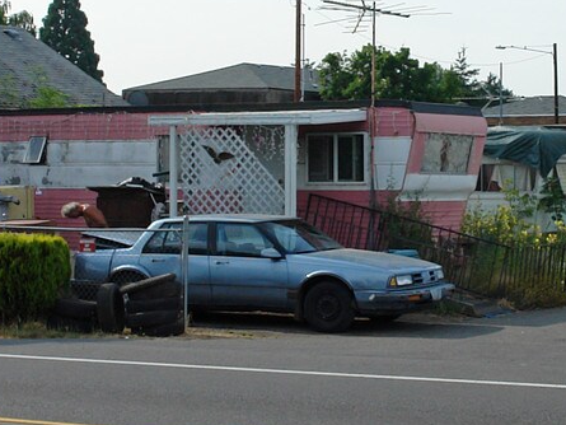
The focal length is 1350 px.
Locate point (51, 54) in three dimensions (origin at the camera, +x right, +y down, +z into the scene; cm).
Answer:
(-813, -562, 4903)

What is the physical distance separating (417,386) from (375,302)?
16.6 ft

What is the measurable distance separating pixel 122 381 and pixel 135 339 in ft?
13.5

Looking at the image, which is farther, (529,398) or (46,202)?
(46,202)

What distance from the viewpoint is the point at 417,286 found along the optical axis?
17091 millimetres

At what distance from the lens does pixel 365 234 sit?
2169 centimetres

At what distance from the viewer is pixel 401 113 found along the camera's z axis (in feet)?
70.5

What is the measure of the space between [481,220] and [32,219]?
760 centimetres

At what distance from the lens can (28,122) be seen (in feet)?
80.2

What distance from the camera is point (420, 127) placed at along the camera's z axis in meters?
21.7

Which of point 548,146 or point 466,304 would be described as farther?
point 548,146

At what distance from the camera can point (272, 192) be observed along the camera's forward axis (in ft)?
71.1

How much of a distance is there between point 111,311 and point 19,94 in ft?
92.5

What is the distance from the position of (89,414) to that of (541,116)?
57483mm

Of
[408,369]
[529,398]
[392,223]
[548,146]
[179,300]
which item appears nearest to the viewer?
[529,398]

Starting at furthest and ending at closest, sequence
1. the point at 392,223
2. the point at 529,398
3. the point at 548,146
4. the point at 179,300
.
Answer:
1. the point at 548,146
2. the point at 392,223
3. the point at 179,300
4. the point at 529,398

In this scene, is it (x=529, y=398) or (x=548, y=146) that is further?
(x=548, y=146)

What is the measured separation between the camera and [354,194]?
21904 millimetres

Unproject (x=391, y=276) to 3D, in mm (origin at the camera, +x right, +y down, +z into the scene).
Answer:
(1349, 800, 16828)

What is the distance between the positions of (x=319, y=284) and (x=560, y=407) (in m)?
7.07

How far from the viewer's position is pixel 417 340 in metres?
16.3

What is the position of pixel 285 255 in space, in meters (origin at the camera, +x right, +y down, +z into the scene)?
(0.04, 0.55, 17.57)

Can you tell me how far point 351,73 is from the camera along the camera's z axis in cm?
5270
